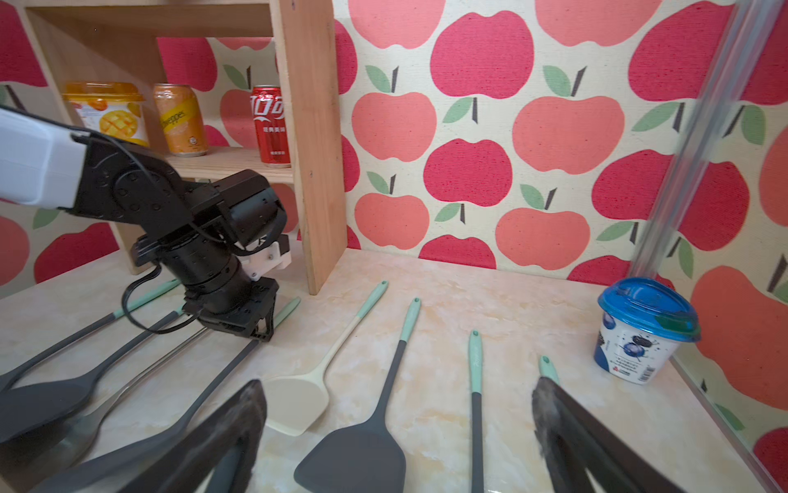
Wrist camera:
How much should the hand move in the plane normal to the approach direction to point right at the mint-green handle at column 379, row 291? 3.5 cm to the left / 22.5 cm down.
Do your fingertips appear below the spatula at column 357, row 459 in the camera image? No.
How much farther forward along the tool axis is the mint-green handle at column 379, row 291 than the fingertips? ~35.4 cm.
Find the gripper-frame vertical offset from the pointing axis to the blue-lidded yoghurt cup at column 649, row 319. 14.5 cm down.
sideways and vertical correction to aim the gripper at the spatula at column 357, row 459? 3.8 cm to the left / 20.8 cm down.
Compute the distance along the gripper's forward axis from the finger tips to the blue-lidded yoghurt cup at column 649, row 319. ~19.8 cm.
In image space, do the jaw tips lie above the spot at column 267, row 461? Yes.
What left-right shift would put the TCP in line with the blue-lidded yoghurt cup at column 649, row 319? 30.6 cm to the right.
